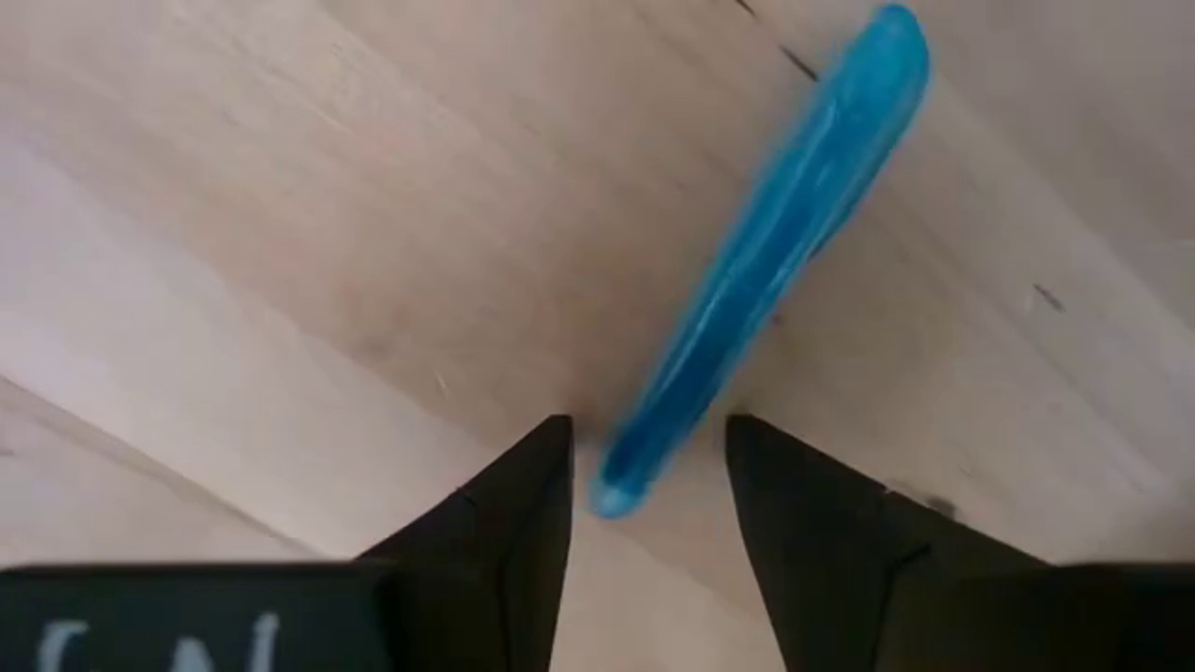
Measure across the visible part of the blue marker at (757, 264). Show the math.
Actual span: about 1.2 cm
Endpoints: (725, 243), (789, 285)
Span in pixels = sqrt((789 - 725)^2 + (285 - 243)^2) = 77 px
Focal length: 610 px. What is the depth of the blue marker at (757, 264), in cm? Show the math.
Distance from the camera = focal length * actual span / span in pixels = 610 * 1.2 / 77 = 9.5 cm
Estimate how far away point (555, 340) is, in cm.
10.5
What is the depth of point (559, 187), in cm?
9.5
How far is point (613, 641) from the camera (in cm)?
13.4
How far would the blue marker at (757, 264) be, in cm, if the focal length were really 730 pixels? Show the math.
Distance from the camera = focal length * actual span / span in pixels = 730 * 1.2 / 77 = 11.4 cm
